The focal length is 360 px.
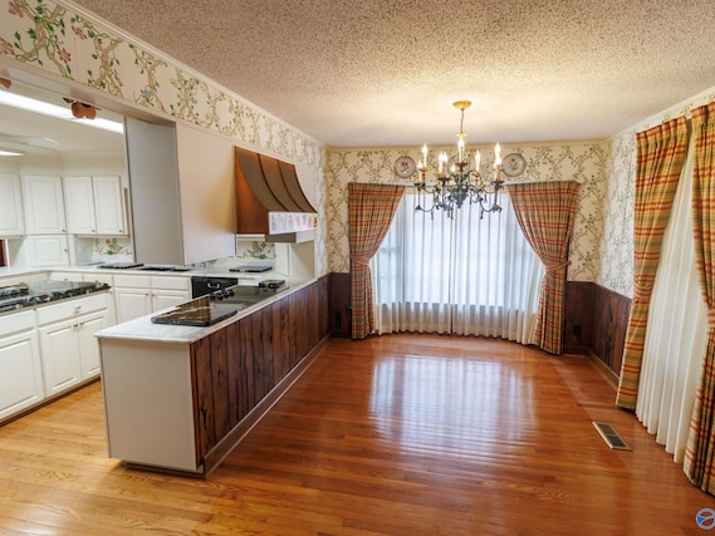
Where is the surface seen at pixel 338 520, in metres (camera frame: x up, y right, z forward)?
(-1.40, -0.10, 2.02)

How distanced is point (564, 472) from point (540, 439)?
366 mm

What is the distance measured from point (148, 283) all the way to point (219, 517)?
3.23 metres

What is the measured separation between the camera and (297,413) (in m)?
3.17

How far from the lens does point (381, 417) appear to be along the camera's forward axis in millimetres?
3067

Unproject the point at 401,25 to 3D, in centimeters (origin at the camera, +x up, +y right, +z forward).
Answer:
(116, 21, 173)

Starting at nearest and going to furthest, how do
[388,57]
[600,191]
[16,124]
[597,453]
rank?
1. [388,57]
2. [597,453]
3. [16,124]
4. [600,191]

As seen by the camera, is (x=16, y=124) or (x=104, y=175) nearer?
(x=16, y=124)

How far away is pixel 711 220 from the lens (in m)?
2.19

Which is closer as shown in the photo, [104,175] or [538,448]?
[538,448]

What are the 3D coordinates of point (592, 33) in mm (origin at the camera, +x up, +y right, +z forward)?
(1158, 1161, 1745)

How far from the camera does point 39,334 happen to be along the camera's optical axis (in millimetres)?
3242

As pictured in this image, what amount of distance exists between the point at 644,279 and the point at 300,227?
2.96 metres

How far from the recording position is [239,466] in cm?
250

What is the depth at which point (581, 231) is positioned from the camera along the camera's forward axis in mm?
4309

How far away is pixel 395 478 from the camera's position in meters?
2.33

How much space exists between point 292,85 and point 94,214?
387 cm

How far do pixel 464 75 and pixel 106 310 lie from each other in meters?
4.09

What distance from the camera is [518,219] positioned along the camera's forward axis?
4481 mm

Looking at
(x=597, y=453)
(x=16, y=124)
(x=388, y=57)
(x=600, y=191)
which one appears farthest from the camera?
(x=600, y=191)

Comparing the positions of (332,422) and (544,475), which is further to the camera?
(332,422)

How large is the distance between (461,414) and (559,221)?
2.68 metres

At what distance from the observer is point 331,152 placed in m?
4.89
